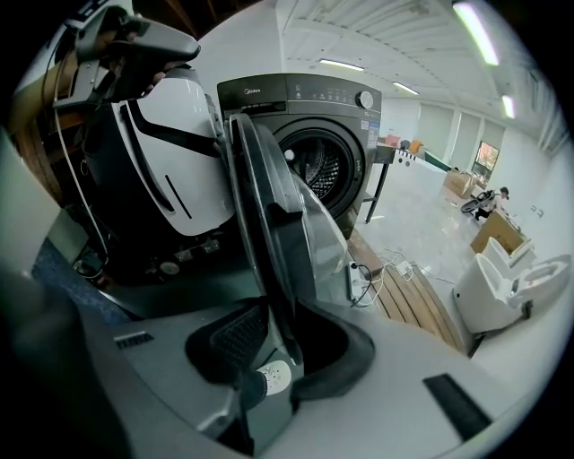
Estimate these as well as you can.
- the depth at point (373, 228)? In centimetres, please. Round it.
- Roughly 136 cm.
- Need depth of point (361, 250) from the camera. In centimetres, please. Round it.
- Roughly 81 cm.
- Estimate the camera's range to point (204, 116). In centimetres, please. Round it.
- Roughly 45 cm.
